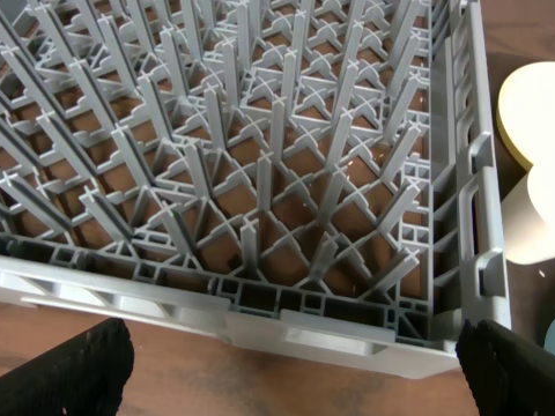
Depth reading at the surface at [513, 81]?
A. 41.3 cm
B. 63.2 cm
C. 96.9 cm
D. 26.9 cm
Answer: A
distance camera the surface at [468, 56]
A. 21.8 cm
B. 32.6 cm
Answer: B
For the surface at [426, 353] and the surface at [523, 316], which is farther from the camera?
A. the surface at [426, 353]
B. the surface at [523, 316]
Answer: B
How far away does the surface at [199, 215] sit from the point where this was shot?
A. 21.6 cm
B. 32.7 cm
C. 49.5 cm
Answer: B
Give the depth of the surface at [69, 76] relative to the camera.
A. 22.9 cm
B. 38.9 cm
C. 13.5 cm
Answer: B
